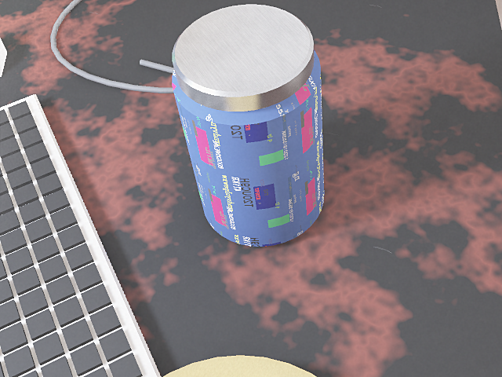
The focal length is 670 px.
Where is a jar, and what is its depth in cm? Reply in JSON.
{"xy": [252, 121], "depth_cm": 37.5}
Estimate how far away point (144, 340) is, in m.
0.423
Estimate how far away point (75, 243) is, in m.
0.471
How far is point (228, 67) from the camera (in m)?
0.377
